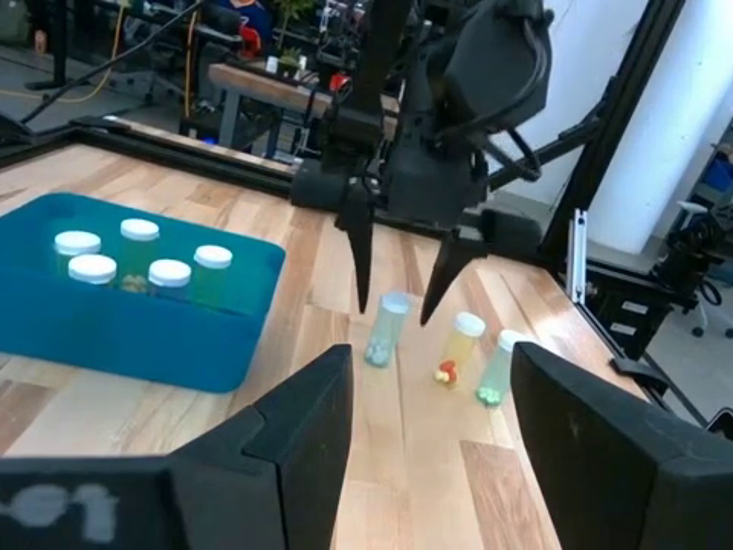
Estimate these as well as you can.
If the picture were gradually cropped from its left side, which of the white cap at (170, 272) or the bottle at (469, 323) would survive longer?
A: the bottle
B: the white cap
A
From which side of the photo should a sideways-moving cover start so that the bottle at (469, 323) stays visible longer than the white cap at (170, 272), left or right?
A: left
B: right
A
